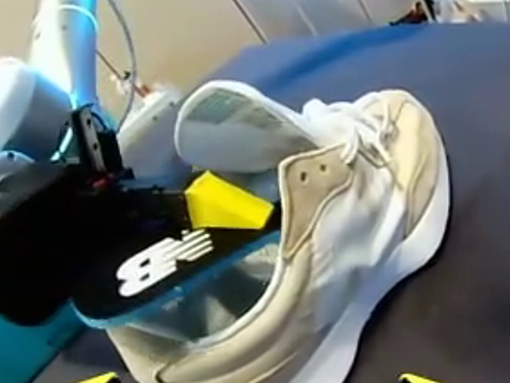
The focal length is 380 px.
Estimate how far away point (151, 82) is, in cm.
205.9
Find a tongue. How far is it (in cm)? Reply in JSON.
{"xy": [231, 131], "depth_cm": 19.6}
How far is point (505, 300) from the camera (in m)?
0.181
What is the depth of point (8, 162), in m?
0.234
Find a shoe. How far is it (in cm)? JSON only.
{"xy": [356, 171], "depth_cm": 18.9}
